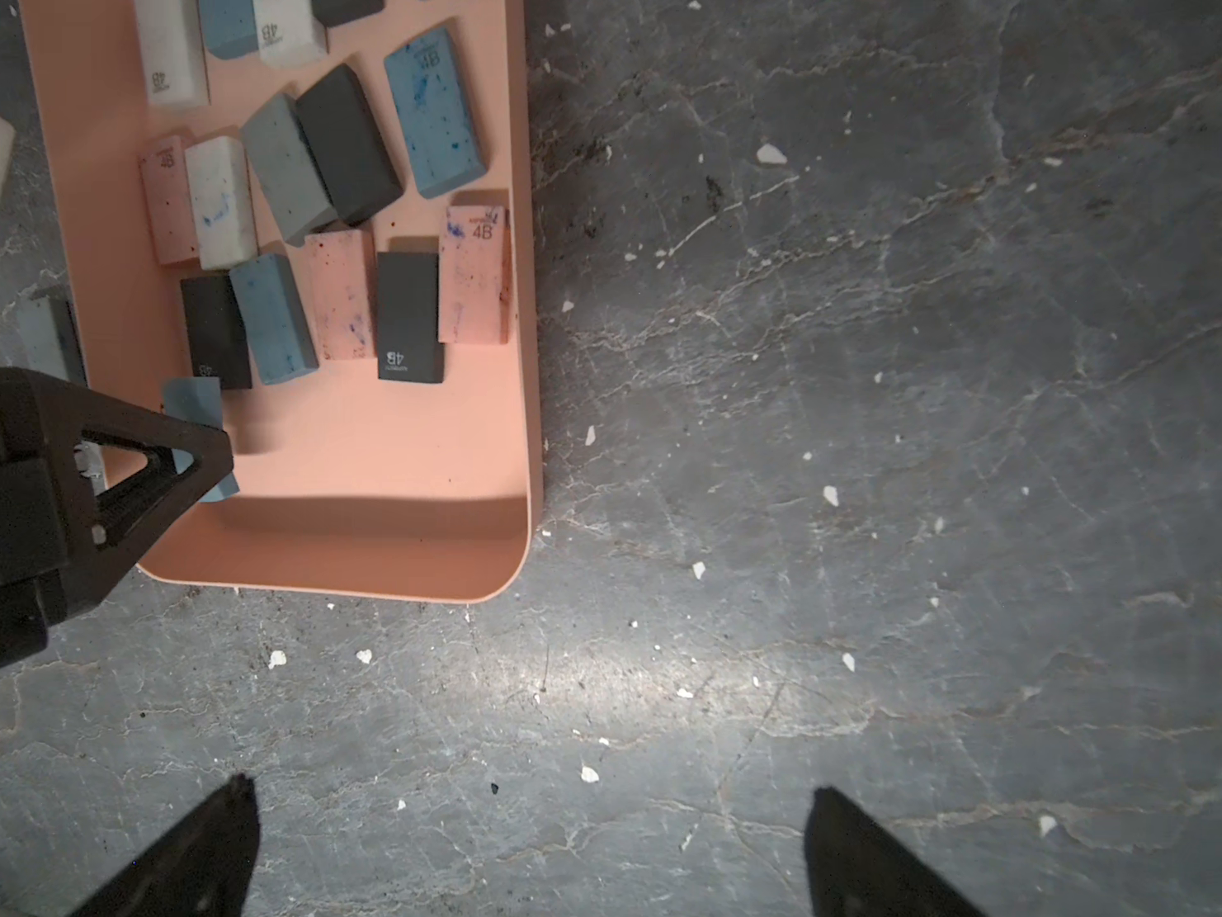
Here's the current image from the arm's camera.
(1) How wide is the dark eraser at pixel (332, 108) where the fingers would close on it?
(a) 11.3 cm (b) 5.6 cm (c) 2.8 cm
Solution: c
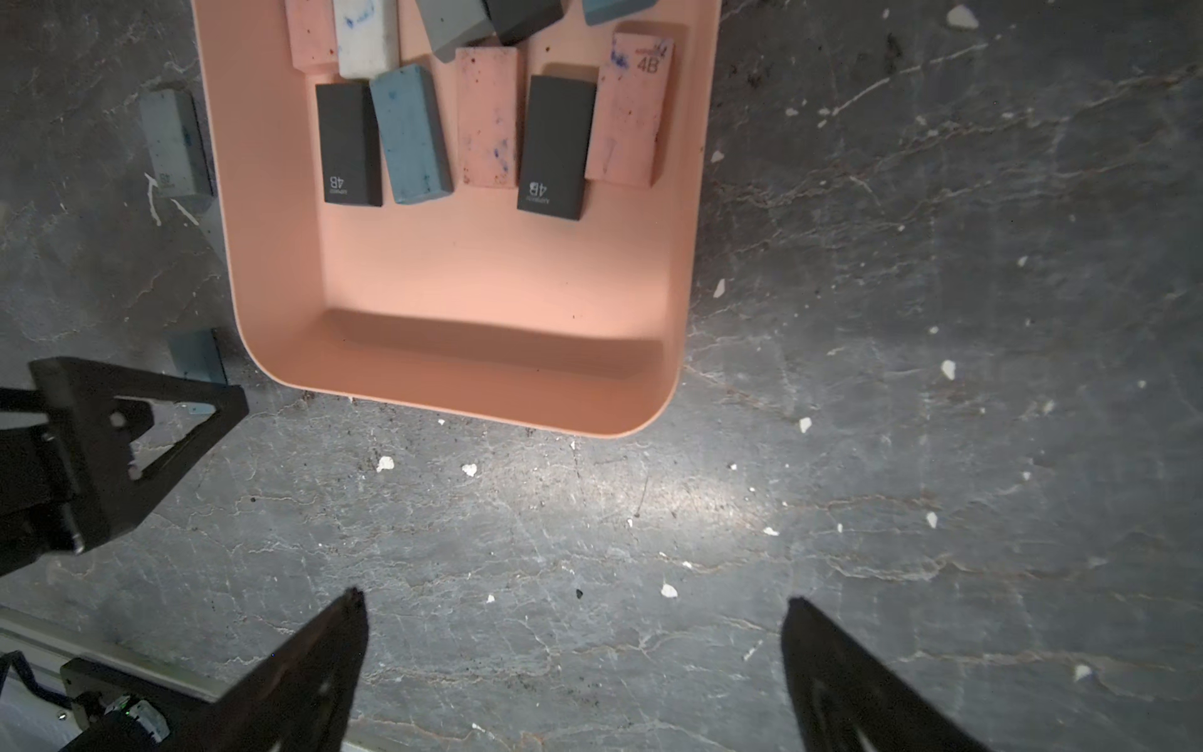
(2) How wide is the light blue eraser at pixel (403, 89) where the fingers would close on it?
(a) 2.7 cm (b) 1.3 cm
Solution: a
